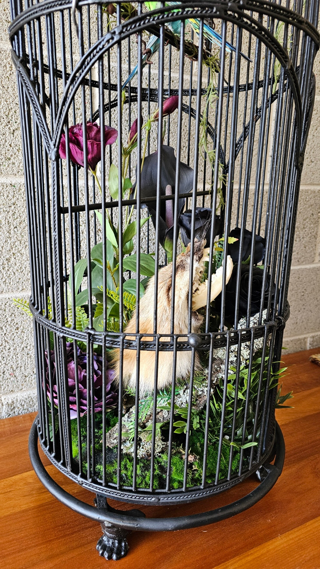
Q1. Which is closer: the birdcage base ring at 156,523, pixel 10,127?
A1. the birdcage base ring at 156,523

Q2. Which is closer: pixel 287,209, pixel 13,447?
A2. pixel 287,209

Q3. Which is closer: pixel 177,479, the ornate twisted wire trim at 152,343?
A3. the ornate twisted wire trim at 152,343

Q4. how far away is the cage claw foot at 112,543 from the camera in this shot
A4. approx. 783 mm

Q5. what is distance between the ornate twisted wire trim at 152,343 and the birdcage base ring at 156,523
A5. approx. 257 mm

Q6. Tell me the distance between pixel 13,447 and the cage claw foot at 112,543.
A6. approx. 327 mm

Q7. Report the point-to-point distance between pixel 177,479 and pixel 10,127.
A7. approx. 704 mm

